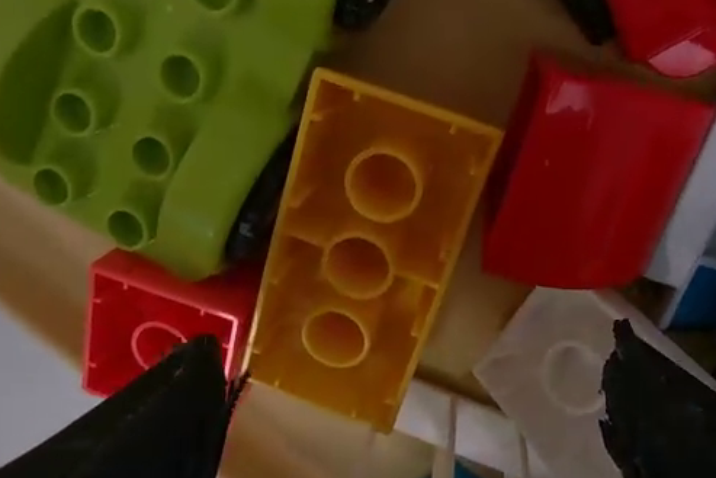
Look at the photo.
Horizontally, the glossy red block seen at (593, 173) is offset from the gripper to the right.
Seen from the wrist camera, the yellow block seen at (360, 263) is offset from the fingertips by 9 mm left.
The lateral shift required before the jaws line up with the green chassis is 41 mm left.
For the TCP to aim directly at the white block seen at (556, 377), the required in-plane correction is 27 mm right and 11 mm down.
Measured from the camera, the white block seen at (556, 377) is 107 mm away.
Along the tool axis, the glossy red block seen at (593, 173) sits beyond the tool tip by 8 mm.
For the arm to point straight at the green chassis, its up/down shift in the gripper's own frame is 50 mm up.
Relative to the gripper, the small red block seen at (166, 329) is on the left.
